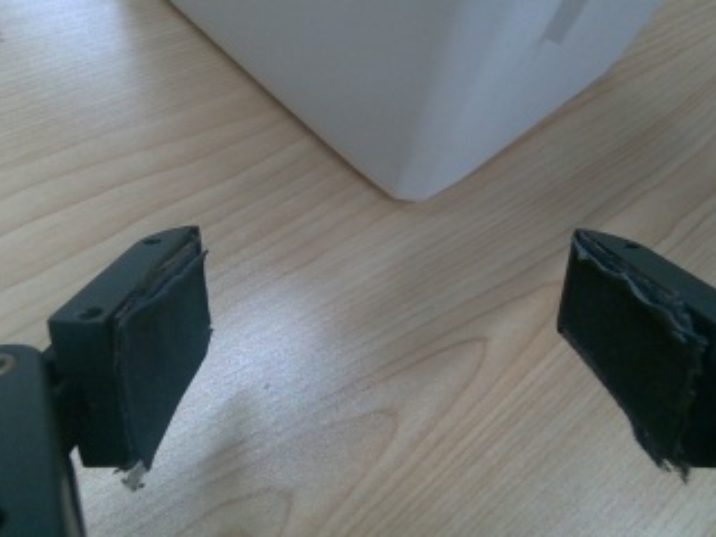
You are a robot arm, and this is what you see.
Operator: Depth of the surface at (303, 417) from the viewer (mm)?
Robot: 137 mm.
Operator: Between the surface at (466, 316) and the surface at (672, 278), how far is it (mm)?
Robot: 82 mm.
Operator: If I'm looking through this camera, how far away is the surface at (466, 316) (mm)?
Robot: 160 mm.
Operator: Which is farther from the spot the photo was taken from, the surface at (256, 104) or the surface at (672, 278)?
Robot: The surface at (256, 104).
Operator: From the surface at (256, 104), how far is the surface at (186, 43) (mm)?
Robot: 45 mm.
Operator: What depth does the camera see the surface at (90, 307) at (mm)?
Robot: 70 mm.
Operator: What is the direct line distance between the surface at (189, 500) and the surface at (303, 417) (mm)?
Robot: 36 mm.
